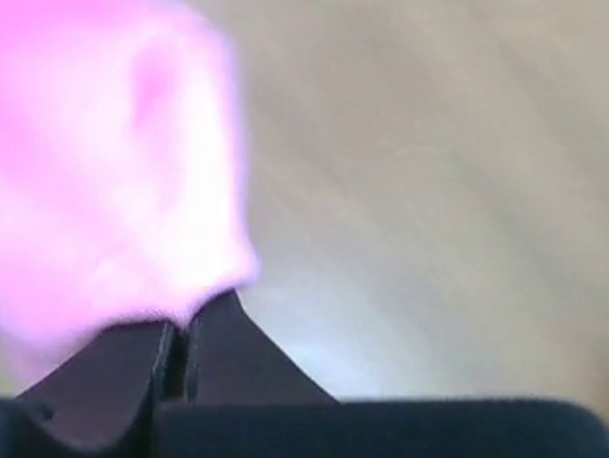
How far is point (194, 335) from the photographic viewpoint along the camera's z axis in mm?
102

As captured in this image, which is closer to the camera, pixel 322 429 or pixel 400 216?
pixel 322 429

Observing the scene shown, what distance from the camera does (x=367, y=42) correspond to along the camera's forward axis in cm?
42.7

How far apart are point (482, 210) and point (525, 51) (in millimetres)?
96

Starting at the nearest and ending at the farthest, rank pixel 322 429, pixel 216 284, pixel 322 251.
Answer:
pixel 322 429 < pixel 216 284 < pixel 322 251

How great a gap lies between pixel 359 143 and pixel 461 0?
10.4 centimetres

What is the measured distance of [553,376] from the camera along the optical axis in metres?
0.436

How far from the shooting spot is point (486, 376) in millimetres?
428

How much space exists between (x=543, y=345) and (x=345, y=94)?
173 mm

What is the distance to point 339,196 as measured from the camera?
0.418 meters

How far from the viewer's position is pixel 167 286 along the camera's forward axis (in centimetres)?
12.0

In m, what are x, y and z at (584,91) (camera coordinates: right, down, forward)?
(0.159, -0.080, 0.452)

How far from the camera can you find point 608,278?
44.7 cm

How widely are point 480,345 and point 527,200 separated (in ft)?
0.276

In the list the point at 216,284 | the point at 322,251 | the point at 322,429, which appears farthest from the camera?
the point at 322,251

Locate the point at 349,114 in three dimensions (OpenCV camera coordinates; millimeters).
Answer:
(24, -63, 422)

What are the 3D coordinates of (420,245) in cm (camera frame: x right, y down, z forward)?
(6.1, 0.8, 42.6)

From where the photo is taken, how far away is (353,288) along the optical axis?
416 mm

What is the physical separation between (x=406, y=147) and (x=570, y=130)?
0.320 feet

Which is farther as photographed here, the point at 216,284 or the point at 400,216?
the point at 400,216

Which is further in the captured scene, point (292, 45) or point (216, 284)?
point (292, 45)

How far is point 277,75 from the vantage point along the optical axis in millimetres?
416

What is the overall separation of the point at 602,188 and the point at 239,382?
406 mm
